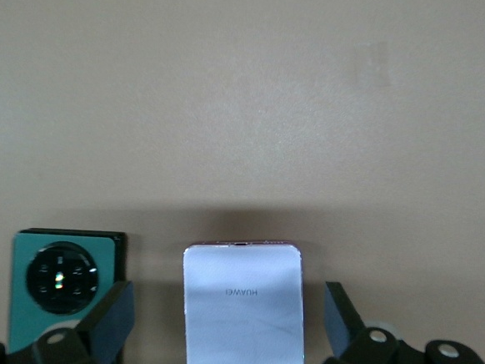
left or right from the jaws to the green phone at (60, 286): left
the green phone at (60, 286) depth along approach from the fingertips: 4 cm
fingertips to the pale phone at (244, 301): 1 cm right / 2 cm down / 2 cm forward
